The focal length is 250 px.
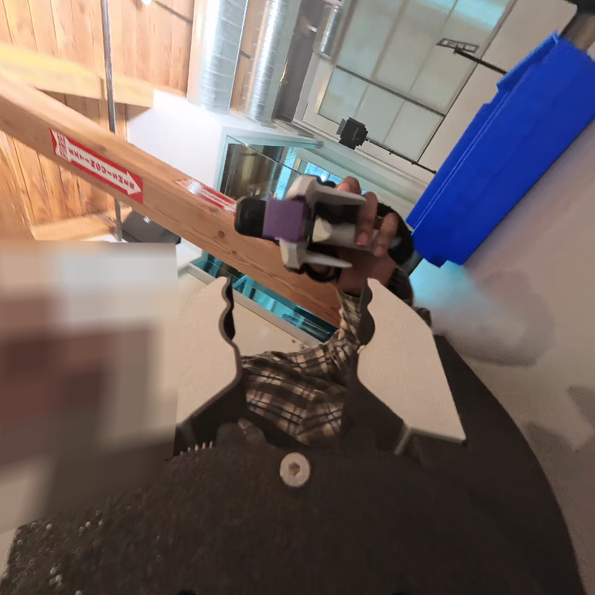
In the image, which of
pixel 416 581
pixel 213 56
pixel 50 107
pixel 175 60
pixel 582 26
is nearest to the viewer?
pixel 416 581

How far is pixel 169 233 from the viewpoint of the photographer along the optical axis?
2.62 meters

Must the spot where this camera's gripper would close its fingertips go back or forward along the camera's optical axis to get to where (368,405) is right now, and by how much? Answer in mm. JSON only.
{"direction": "back", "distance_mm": 75}

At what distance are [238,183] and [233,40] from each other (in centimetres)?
187.5

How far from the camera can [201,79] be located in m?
2.26

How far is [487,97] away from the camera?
141.50 inches

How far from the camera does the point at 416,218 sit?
23.23 inches

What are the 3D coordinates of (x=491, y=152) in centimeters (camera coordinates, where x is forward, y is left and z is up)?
(34.6, -26.9, 20.1)

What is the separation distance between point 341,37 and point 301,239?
5.60m

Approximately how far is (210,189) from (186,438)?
1.09 meters

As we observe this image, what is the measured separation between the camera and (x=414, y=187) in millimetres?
4296

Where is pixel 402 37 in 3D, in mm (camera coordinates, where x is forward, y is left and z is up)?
(3725, -1570, 3882)

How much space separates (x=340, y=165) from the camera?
14.872 ft

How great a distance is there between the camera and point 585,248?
22.0 cm

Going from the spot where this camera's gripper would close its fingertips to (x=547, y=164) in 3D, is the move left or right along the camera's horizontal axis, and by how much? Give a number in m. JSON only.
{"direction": "right", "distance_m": 0.340}

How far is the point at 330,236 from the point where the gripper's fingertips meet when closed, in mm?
119

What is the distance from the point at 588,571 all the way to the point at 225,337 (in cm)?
20.5

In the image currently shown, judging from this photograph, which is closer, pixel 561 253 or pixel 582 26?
pixel 561 253

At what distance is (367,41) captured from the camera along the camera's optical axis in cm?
387.8

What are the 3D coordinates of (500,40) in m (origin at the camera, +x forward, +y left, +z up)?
(3.344, -2.717, 3.439)

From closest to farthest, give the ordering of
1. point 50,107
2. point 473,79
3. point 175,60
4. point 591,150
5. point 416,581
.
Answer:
1. point 416,581
2. point 591,150
3. point 50,107
4. point 175,60
5. point 473,79

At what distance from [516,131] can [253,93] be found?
3388 millimetres

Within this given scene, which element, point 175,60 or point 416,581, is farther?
point 175,60

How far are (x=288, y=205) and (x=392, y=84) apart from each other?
5.32 meters

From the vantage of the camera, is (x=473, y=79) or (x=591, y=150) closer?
(x=591, y=150)

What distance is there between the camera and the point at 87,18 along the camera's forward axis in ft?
5.90

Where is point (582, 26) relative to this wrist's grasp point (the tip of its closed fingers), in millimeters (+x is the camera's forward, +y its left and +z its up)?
(2622, -3154, 2990)
